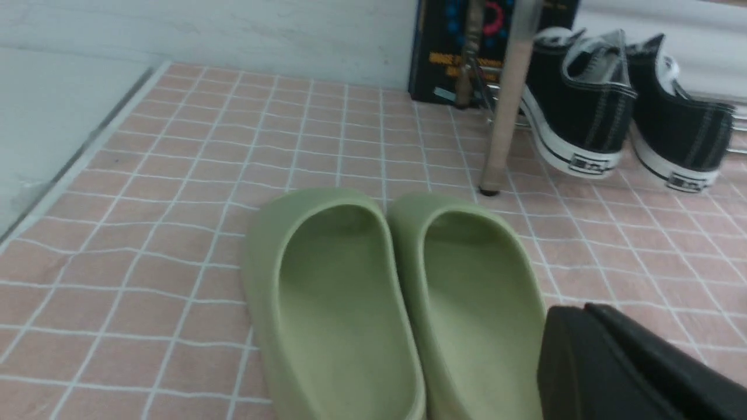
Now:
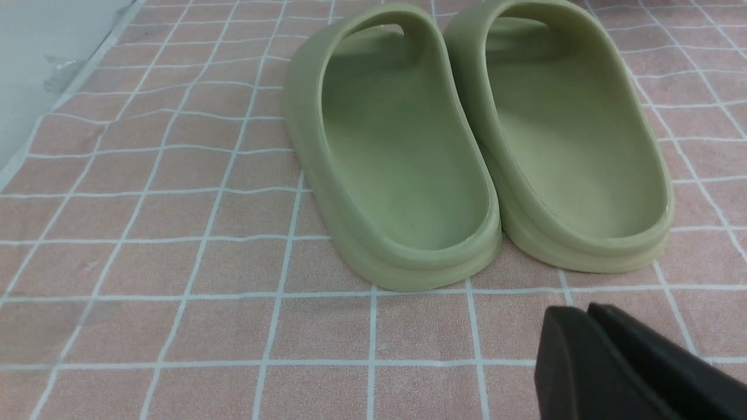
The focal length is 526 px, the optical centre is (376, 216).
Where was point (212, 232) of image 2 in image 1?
[161, 384]
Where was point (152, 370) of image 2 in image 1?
out of view
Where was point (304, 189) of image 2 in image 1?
[252, 346]
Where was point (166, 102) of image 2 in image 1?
[131, 238]
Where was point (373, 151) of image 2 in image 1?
[319, 318]
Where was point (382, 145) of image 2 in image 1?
[328, 312]
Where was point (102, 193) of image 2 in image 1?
[57, 331]
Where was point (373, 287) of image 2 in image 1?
out of view
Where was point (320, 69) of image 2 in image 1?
[283, 247]
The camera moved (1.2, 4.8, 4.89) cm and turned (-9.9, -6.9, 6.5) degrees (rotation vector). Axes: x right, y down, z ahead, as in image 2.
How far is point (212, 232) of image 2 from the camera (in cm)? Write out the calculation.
In image 1: (161, 384)
Lens distortion: small
With the camera's turn undone = (161, 384) rotated by (9.9, 6.9, -6.5) degrees = (252, 302)
Shift in y = 302 - 232 = 70 px
Pixels from centre = 302 - 216 = 86 px
Depth = (focal length · move down - pixels from centre · move ahead) / shift = (526 · 4.8 - 86 · 4.89) / 70 = (2524.8 - 420.54) / 70 = 2104.26 / 70 = 30.1 cm
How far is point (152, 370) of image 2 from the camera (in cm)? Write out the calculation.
In image 1: out of view, so can't triangulate
Depth by eye ≈ 24.1 cm
